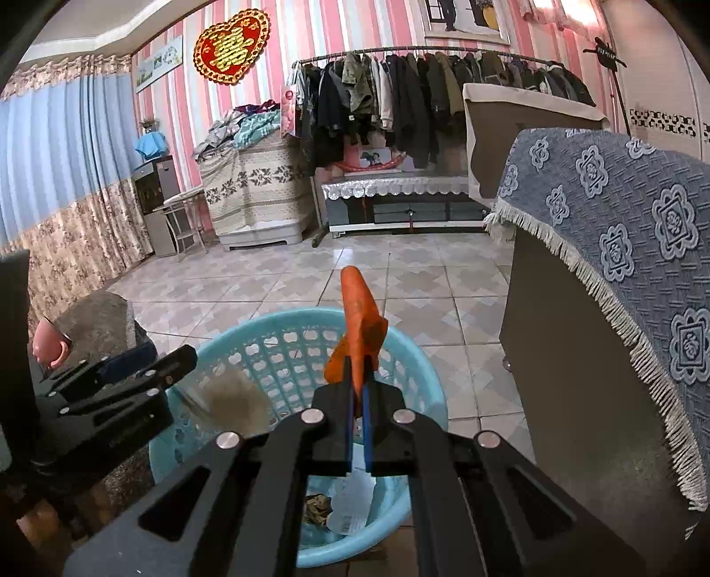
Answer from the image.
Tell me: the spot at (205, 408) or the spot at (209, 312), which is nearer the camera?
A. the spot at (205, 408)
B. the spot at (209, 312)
A. the spot at (205, 408)
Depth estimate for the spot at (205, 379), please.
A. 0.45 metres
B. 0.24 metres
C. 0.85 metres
B. 0.24 metres
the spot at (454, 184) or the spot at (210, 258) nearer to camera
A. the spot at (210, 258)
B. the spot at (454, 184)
B. the spot at (454, 184)
